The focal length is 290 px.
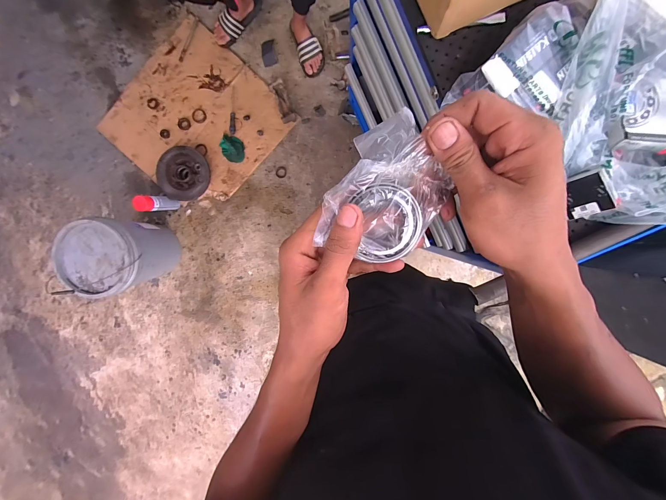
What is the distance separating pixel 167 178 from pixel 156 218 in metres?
0.22

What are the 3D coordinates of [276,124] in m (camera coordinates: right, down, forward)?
(-0.266, -0.592, 1.366)

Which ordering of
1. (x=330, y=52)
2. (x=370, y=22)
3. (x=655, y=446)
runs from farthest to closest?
(x=330, y=52) → (x=370, y=22) → (x=655, y=446)

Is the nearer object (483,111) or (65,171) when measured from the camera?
(483,111)

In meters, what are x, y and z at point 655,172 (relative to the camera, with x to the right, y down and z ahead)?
(0.459, -0.111, 0.412)

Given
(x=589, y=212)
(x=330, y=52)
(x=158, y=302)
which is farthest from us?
(x=158, y=302)

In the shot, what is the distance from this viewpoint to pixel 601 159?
393 mm

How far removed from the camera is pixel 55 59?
52.75 inches

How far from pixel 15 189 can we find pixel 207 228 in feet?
3.03

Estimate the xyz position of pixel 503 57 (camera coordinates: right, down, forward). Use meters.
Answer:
(0.215, -0.243, 0.364)

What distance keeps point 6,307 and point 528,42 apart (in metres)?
2.32

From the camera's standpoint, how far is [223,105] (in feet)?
4.44

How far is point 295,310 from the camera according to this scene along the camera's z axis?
0.22 m

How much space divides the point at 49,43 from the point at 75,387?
1.68 metres

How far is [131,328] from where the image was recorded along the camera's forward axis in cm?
148.7

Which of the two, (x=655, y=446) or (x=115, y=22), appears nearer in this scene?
(x=655, y=446)

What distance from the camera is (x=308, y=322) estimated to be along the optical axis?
216 millimetres

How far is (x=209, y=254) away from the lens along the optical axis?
4.736 ft

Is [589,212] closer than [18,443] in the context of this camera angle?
Yes

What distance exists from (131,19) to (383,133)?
1777 mm

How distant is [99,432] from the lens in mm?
1548

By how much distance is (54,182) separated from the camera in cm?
137.9

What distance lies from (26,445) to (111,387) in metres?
0.61
